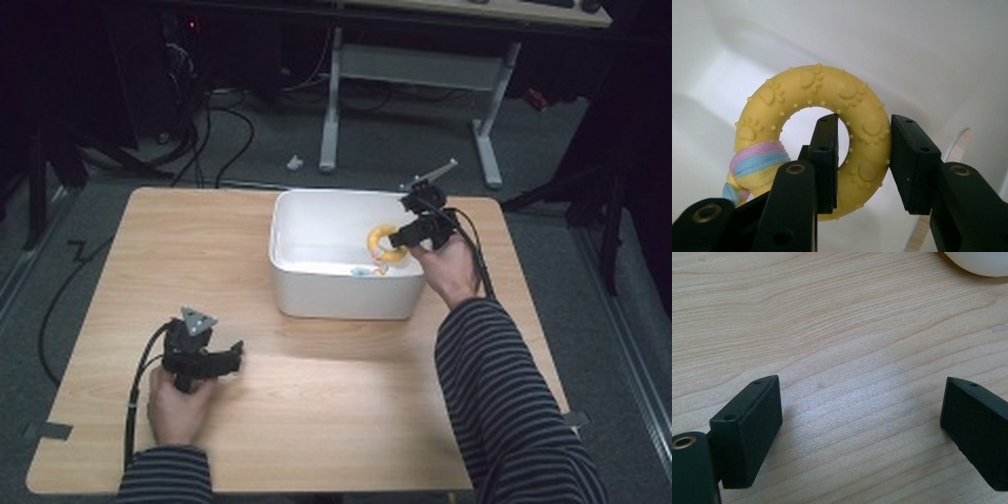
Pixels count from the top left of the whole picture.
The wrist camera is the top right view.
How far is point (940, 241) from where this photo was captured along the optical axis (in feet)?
0.23

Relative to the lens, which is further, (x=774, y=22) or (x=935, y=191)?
(x=774, y=22)

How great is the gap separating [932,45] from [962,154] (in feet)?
0.38

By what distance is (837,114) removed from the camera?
10.0cm

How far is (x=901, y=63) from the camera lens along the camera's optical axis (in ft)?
0.61

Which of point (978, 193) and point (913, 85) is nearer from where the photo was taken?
point (978, 193)

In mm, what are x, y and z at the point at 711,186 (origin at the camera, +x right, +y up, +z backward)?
(-129, -61, -232)

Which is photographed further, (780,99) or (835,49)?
(835,49)

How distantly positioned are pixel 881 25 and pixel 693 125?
0.710 feet

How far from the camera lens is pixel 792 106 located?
98mm

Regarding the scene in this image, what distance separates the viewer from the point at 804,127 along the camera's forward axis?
24.0cm

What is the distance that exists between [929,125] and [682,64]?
257 mm

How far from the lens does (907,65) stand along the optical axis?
185 millimetres

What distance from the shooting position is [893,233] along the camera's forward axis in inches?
8.28

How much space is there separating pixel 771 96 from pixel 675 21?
184 millimetres

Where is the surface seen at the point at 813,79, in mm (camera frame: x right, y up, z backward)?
(-11, 19, -95)

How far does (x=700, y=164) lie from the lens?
0.780 ft
